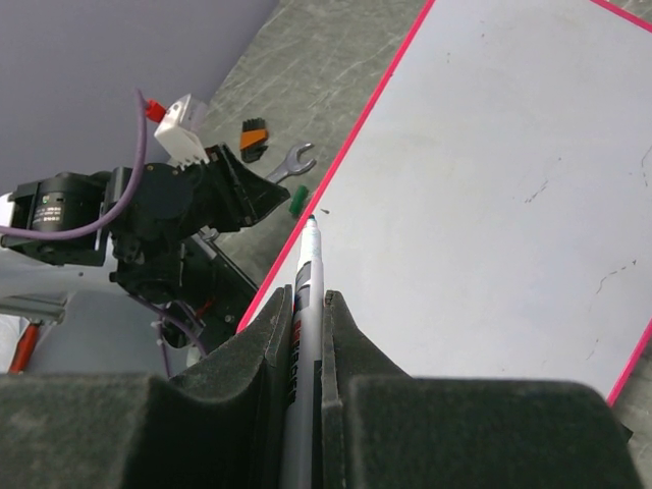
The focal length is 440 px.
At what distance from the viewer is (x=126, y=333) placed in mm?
712

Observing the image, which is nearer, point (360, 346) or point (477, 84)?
point (360, 346)

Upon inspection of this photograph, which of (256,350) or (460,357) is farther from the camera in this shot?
(460,357)

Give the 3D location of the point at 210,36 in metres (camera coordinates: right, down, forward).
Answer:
(-0.202, -0.363, 0.764)

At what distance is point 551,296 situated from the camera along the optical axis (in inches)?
14.39

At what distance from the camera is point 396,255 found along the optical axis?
371 mm

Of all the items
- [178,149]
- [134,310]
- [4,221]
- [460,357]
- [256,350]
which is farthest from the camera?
[134,310]

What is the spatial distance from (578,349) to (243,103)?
23.89 inches

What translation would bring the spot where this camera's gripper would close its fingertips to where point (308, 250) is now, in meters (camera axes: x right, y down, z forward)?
(-0.002, -0.016, 0.017)

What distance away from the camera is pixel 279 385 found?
9.6 centimetres

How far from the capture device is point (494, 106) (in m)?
0.37

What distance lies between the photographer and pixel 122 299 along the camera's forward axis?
0.74m

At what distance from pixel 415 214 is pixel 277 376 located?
0.30 m

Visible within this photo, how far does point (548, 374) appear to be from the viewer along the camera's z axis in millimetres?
364

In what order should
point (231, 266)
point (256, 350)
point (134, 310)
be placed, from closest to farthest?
point (256, 350)
point (231, 266)
point (134, 310)

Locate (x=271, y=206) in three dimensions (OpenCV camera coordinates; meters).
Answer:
(-0.068, -0.047, 0.549)

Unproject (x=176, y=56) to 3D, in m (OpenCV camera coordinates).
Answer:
(-0.253, -0.318, 0.744)

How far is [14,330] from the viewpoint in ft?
2.82

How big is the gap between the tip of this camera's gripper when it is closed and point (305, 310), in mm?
19

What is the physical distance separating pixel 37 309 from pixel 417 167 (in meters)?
0.74

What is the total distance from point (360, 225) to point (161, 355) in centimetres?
43.6

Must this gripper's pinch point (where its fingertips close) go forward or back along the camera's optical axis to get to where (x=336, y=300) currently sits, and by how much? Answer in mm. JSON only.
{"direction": "back", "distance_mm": 19}

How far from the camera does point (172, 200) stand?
1.294 ft

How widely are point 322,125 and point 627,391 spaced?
0.48 meters

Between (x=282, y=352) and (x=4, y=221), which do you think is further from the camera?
(x=4, y=221)

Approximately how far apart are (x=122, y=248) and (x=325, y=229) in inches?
8.11

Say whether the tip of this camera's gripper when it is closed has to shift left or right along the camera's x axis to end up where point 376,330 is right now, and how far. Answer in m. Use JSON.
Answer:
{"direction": "right", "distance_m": 0.047}
